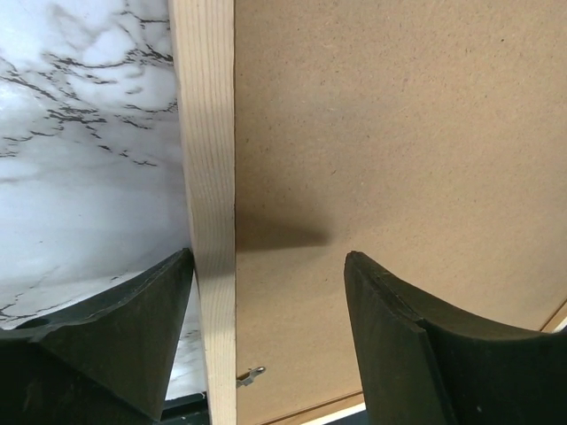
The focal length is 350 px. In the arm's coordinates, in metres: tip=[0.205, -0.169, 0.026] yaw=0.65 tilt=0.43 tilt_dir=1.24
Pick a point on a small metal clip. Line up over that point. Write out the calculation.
Small metal clip: at (246, 378)
Where the gripper would land: (264, 247)
Gap right in the image ≈ -0.016 m
Gap up in the image ≈ -0.102 m
Image right, in the arm's axes = (cos(yaw), sin(yaw)) = (cos(0.65), sin(0.65)) = (0.796, 0.605)
Image up, in the arm's axes = (-sin(yaw), cos(yaw)) = (-0.605, 0.796)
Move = gap right × image right + gap up × image up = -0.016 × (0.796, 0.605) + (-0.102) × (-0.605, 0.796) = (0.049, -0.091) m
New position = tip + move = (0.205, -0.169) + (0.049, -0.091) = (0.254, -0.260) m
Distance to move = √(0.049² + (-0.091)²) = 0.103 m
Lined up to begin with (within 0.02 m)? 0.103 ≥ 0.02, so no
